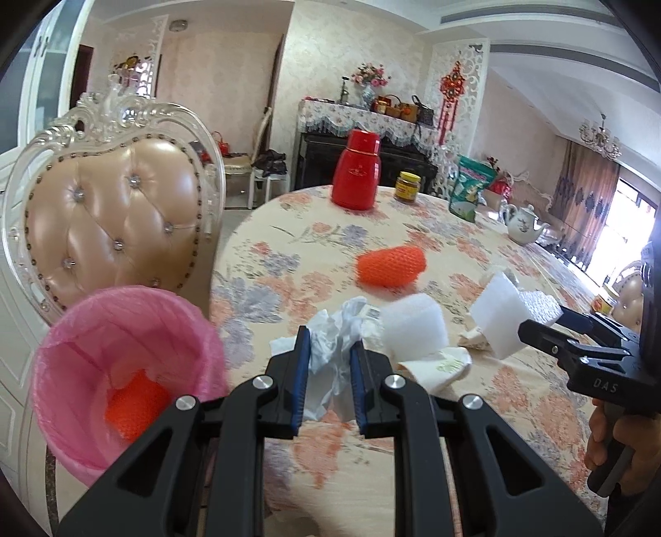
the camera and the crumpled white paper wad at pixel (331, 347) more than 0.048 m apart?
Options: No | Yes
Yes

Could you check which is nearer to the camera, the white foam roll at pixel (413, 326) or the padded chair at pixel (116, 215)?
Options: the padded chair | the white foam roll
the white foam roll

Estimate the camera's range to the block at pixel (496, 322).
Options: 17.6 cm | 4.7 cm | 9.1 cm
17.6 cm

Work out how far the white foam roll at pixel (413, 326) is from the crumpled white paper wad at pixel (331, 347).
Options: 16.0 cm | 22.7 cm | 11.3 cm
16.0 cm

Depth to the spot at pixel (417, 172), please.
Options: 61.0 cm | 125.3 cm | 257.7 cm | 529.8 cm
257.7 cm

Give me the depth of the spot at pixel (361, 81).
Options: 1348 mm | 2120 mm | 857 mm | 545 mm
2120 mm

